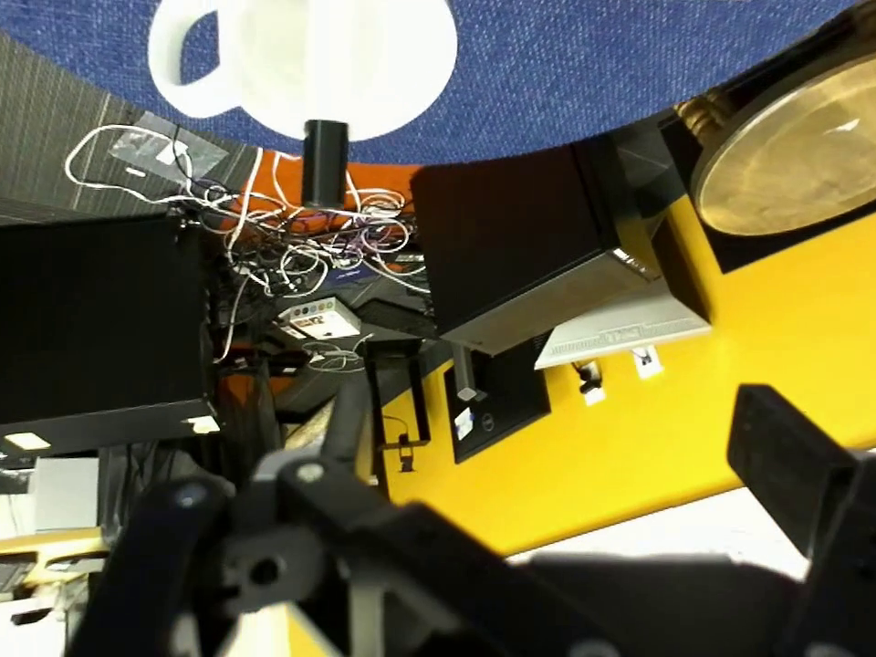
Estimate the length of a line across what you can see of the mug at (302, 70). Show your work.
Physical span ≈ 12.5 cm
Edge pixels: (150, 70), (453, 70)
Span in pixels = 453 - 150 = 303 px
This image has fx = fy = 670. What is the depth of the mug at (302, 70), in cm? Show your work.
Distance = focal length × physical span / span in pixels = 670 × 12.5 / 303 = 27.6 cm
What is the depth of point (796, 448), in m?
0.131
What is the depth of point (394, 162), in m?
0.496
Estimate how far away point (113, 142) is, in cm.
147.1
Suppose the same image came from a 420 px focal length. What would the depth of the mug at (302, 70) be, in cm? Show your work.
Distance = focal length × physical span / span in pixels = 420 × 12.5 / 303 = 17.3 cm
